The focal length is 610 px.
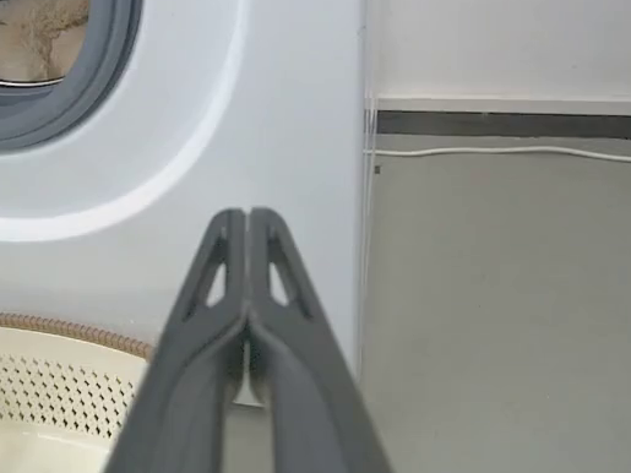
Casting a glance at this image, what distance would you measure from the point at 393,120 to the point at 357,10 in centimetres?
65.9

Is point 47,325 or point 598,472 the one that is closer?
point 47,325

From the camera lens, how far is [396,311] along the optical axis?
2.407 ft

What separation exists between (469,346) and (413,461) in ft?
0.507

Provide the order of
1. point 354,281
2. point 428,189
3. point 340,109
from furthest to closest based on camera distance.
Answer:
point 428,189 > point 354,281 > point 340,109

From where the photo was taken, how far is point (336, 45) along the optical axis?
335 mm

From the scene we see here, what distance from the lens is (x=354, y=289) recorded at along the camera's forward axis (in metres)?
0.468

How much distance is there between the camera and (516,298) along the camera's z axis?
0.744 m

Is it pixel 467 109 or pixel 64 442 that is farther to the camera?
pixel 467 109

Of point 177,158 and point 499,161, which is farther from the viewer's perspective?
point 499,161

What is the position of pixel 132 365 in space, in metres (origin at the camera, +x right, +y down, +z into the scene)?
(-0.159, 0.112, 0.511)

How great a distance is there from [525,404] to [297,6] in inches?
19.07

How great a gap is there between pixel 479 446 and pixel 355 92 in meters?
0.404

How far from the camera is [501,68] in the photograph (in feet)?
2.955

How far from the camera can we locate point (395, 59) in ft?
2.982

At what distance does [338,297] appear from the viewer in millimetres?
471

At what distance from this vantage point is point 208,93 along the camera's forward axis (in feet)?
1.256

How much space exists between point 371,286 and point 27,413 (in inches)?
16.49

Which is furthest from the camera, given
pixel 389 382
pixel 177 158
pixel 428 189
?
pixel 428 189

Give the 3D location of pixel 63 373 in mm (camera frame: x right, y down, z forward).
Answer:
(-238, 129, 548)

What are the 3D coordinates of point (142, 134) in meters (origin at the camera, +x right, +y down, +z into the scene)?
(-0.124, -0.074, 0.414)

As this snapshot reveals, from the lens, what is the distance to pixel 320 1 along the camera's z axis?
31.8 cm

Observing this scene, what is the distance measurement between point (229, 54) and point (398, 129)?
64.8 centimetres
